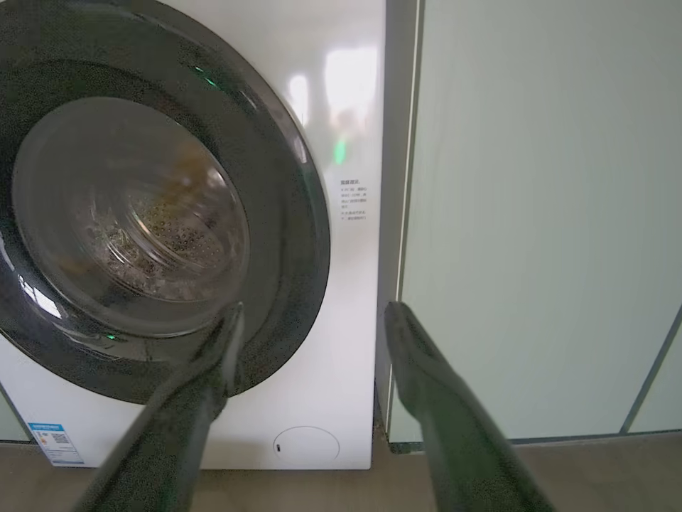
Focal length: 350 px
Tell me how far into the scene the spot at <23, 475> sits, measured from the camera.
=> Approximately 61.7 cm.
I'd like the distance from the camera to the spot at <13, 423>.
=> Approximately 57.3 cm.
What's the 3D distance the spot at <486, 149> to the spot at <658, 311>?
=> Approximately 36.9 cm.
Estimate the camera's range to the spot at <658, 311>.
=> Approximately 52.7 cm.
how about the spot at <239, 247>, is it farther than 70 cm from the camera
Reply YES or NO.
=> NO.
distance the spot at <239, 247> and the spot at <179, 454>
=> Approximately 36.9 cm.
